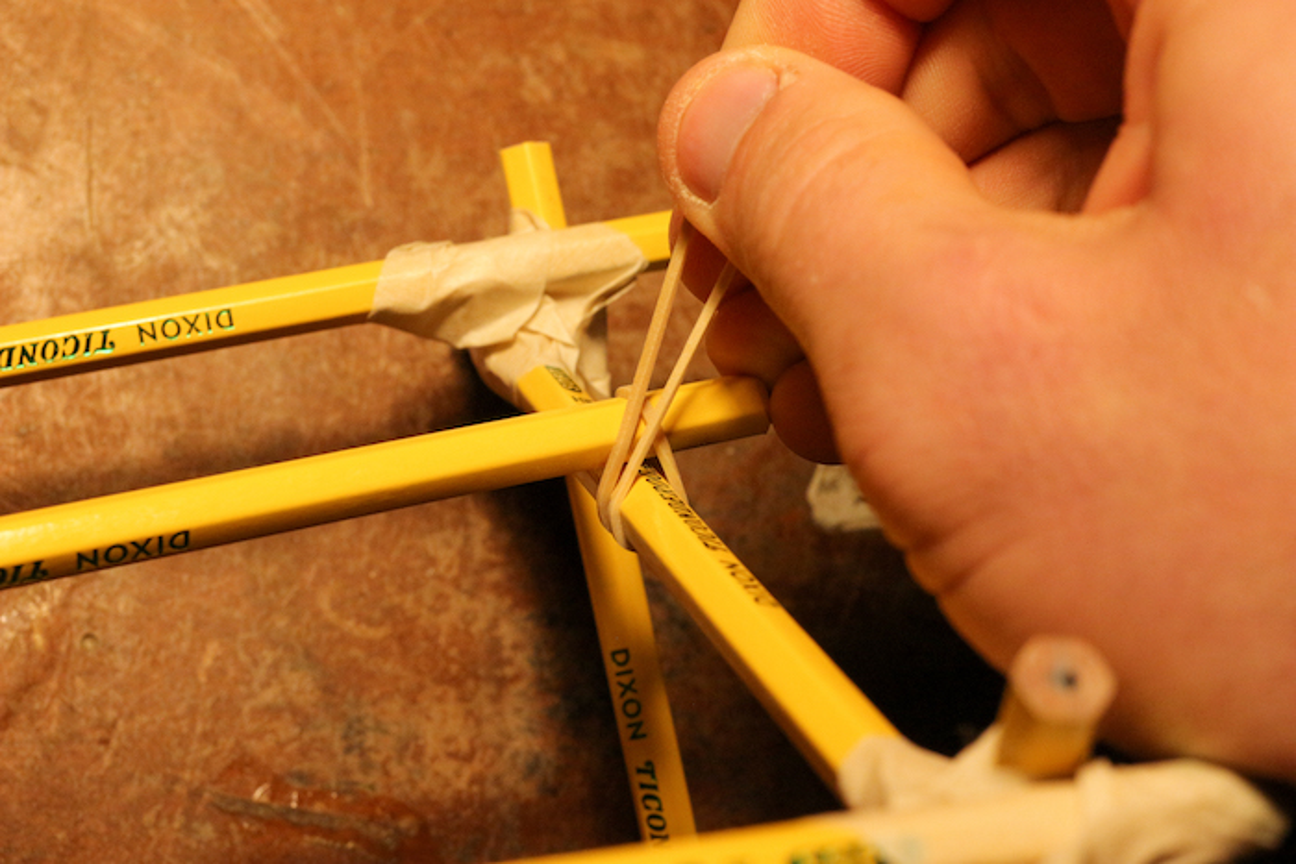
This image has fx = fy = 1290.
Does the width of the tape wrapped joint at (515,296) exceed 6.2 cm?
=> no
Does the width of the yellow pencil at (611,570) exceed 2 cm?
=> no
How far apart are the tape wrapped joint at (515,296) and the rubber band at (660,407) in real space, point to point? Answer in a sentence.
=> Going straight from the tape wrapped joint at (515,296) to the rubber band at (660,407) covers 4.1 cm.
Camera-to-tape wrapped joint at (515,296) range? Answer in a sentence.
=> From the viewpoint of this photo, the tape wrapped joint at (515,296) is 17.9 cm away.
